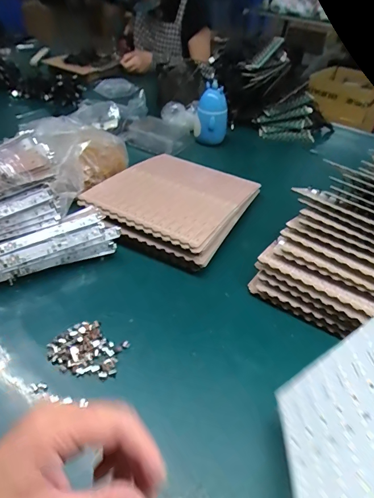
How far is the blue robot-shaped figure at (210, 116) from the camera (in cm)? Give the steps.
Edges: (215, 79), (207, 145)
Actual size ≈ 17.5 cm
Size in pixels = √((215 - 207)² + (145 - 79)²) = 66 px
Focal length ≈ 360 px
Distance from the camera = focal length · actual size / size in pixels = 360 · 17.5 / 66 = 95.5 cm
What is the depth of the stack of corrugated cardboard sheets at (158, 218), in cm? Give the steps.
Edges: (79, 195), (211, 259)
Actual size ≈ 28.2 cm
Size in pixels = √((211 - 79)² + (259 - 195)²) = 147 px
Distance from the camera = focal length · actual size / size in pixels = 360 · 28.2 / 147 = 69.1 cm
